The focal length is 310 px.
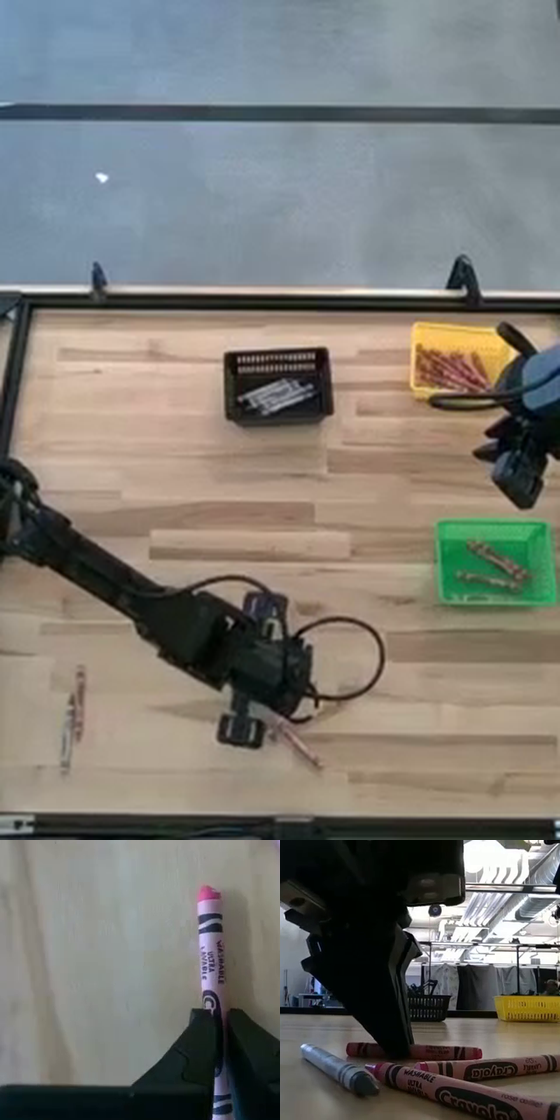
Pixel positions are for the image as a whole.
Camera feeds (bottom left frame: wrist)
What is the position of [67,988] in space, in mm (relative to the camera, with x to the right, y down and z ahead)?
(-24, 3, 112)

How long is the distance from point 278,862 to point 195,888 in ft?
0.097

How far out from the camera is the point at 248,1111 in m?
0.068

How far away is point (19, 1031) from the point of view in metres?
0.115

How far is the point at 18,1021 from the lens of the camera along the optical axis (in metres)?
0.115

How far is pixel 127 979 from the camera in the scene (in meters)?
0.108

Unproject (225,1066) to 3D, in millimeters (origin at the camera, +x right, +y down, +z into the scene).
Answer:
(26, 26, 90)

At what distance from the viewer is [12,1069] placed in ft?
0.379

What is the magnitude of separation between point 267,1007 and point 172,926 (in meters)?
0.042

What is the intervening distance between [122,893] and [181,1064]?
6.6 cm

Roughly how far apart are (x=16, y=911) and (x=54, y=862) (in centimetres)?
2.2

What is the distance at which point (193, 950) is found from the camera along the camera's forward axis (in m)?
0.103

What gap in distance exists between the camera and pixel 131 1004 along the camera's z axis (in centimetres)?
10.7

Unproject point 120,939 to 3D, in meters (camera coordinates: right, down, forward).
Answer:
(-0.006, -0.014, 0.108)

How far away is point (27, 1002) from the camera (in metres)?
0.114

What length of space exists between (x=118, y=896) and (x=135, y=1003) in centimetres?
3.7

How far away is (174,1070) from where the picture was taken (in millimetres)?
63
